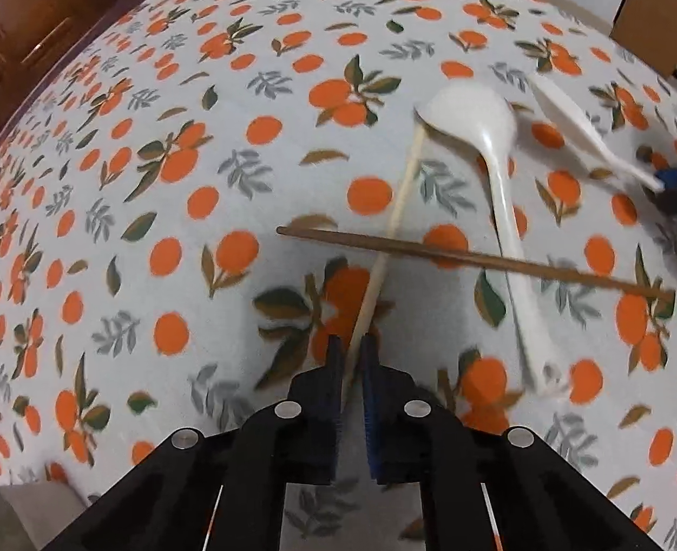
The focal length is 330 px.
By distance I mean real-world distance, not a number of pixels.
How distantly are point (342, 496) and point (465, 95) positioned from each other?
199 millimetres

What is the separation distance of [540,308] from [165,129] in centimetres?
24.2

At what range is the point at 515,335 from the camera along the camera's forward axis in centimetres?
12.4

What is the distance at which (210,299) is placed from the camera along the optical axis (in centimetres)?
14.6

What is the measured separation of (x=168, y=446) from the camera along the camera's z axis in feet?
0.211

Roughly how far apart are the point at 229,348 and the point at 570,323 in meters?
0.152

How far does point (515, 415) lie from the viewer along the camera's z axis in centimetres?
11.4

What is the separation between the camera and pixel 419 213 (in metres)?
0.145

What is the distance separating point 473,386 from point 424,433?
5.9 centimetres

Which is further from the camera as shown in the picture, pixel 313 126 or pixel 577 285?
pixel 313 126

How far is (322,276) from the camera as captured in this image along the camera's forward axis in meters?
0.142

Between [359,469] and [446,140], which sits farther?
[446,140]

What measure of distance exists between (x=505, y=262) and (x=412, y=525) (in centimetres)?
12.0

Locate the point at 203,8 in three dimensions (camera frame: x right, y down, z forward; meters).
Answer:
(-0.147, -0.279, 0.245)

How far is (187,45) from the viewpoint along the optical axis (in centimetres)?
22.1

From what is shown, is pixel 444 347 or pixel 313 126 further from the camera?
pixel 313 126

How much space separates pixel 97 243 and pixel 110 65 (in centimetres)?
24.0

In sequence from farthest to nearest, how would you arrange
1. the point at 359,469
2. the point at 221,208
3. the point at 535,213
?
the point at 221,208 > the point at 535,213 > the point at 359,469

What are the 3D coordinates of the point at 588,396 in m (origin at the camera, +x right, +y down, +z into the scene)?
(0.110, 0.055, 0.110)

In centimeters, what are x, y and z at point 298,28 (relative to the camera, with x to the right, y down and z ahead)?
(-3.3, -18.8, 20.3)

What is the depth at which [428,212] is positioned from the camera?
145 millimetres

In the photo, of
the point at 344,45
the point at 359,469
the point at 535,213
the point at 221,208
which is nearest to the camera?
the point at 359,469

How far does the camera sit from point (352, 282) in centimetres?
14.0
